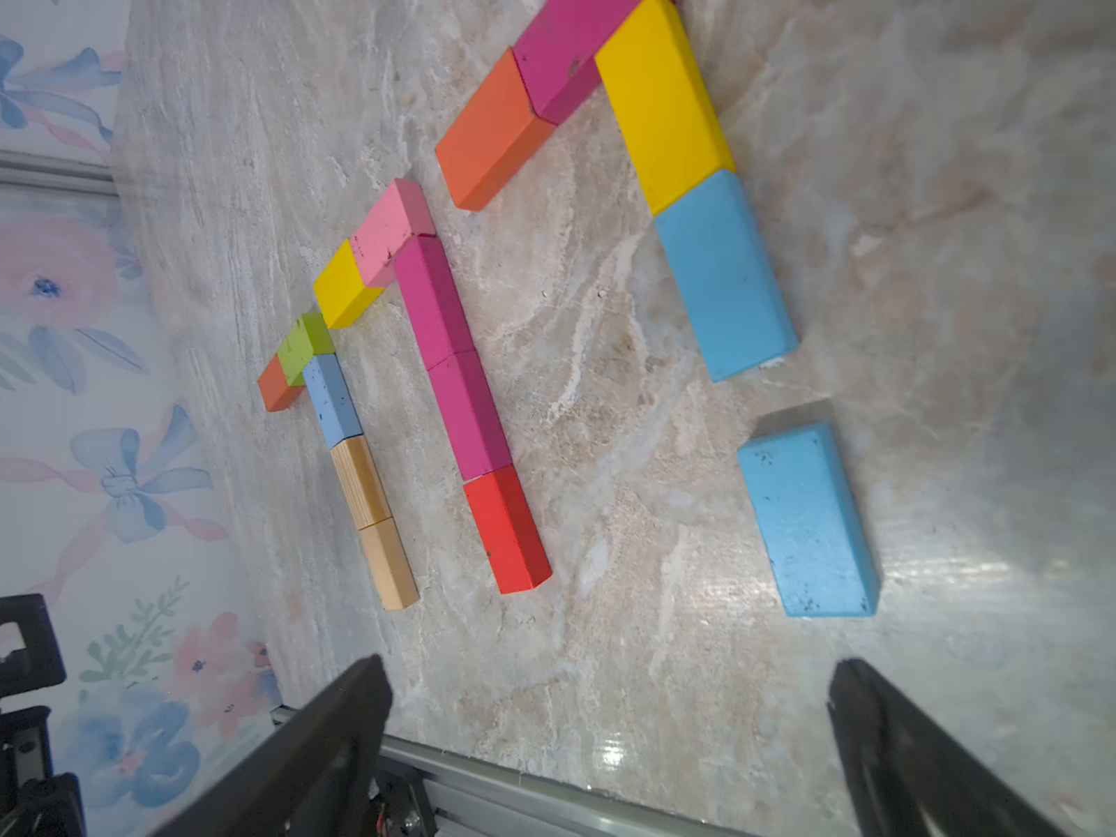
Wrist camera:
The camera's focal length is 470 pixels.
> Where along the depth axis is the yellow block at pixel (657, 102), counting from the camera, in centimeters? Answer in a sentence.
The distance from the camera to the yellow block at pixel (657, 102) is 15.6cm.
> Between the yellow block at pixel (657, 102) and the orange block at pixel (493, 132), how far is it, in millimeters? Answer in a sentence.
The distance from the orange block at pixel (493, 132) to the yellow block at pixel (657, 102) is 80mm.
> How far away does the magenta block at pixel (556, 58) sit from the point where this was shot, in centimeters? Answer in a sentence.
The magenta block at pixel (556, 58) is at a depth of 17.5cm.
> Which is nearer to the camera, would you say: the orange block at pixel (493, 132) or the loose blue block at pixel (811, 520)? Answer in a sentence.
When the orange block at pixel (493, 132) and the loose blue block at pixel (811, 520) are compared by distance to the camera, the closer is the loose blue block.
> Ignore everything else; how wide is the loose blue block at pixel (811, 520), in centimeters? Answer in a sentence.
For the loose blue block at pixel (811, 520), the width is 3.1cm.
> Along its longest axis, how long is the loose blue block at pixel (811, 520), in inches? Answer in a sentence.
The longest visible dimension of the loose blue block at pixel (811, 520) is 2.3in.
